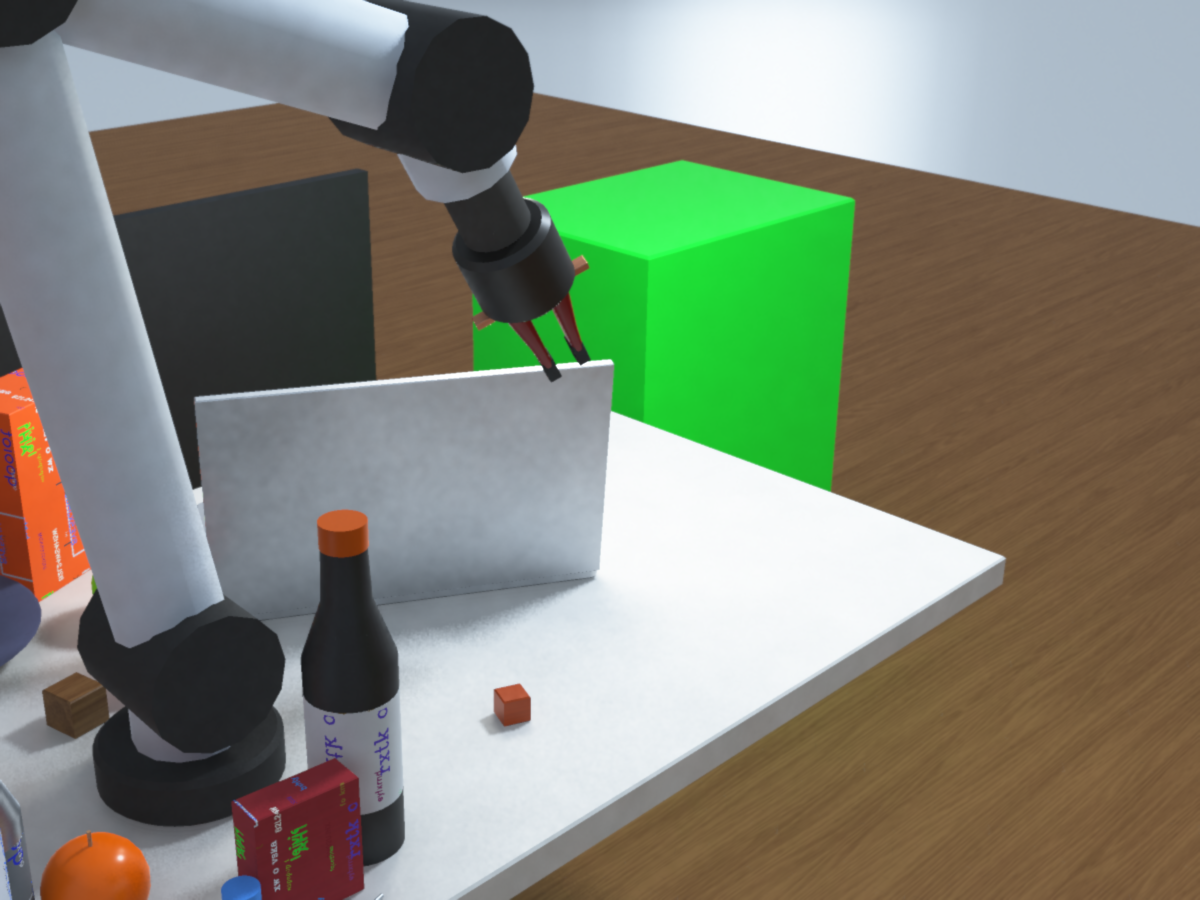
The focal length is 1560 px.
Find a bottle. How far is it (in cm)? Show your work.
Location: (355, 684)
Endpoints: (302, 691), (399, 685)
Span in pixels = sqrt((399 - 302)^2 + (691 - 685)^2) = 97 px
Actual span ≈ 5.9 cm
Distance = focal length * actual span / span in pixels = 1560 * 5.9 / 97 = 94.9 cm
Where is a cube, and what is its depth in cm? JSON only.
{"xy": [75, 705], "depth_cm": 111.1}
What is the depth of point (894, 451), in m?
3.236
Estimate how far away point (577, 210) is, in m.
2.238
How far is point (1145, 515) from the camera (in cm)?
297.2
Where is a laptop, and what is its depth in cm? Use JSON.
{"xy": [418, 480], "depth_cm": 125.5}
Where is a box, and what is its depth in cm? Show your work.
Location: (303, 835)
Endpoints: (234, 834), (360, 827)
Span in pixels = sqrt((360 - 234)^2 + (834 - 827)^2) = 126 px
Actual span ≈ 7.7 cm
Distance = focal length * actual span / span in pixels = 1560 * 7.7 / 126 = 95.3 cm
